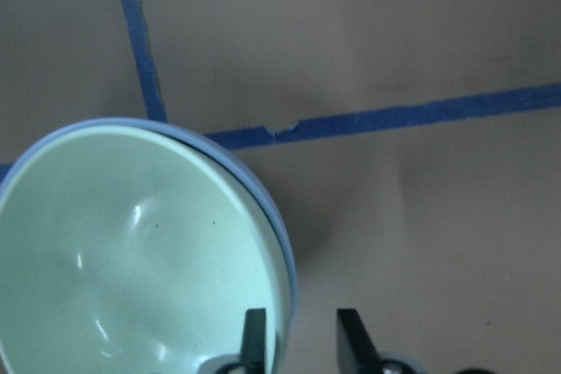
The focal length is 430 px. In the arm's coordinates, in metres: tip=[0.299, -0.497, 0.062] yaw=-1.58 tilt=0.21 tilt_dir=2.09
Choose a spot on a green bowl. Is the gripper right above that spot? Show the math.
Green bowl: pixel (128, 265)
Where the gripper would land: (315, 269)
Error right in the picture: about -0.090 m
Error up in the picture: about 0.008 m
Picture right, in the arm's axes = (cos(yaw), sin(yaw)) = (cos(-1.58), sin(-1.58)) = (-0.009, -1.000)
Picture up, in the arm's axes = (-sin(yaw), cos(yaw)) = (1.000, -0.009)
Move = error right * picture right + error up * picture up = -0.090 * (-0.009, -1.000) + 0.008 * (1.000, -0.009) = (0.009, 0.090) m
Goal = tip + move = (0.299, -0.497) + (0.009, 0.090) = (0.308, -0.407) m
Length of the move = sqrt(0.009^2 + 0.090^2) = 0.090 m
Lined up (within 0.02 m)? 0.090 >= 0.02, so no
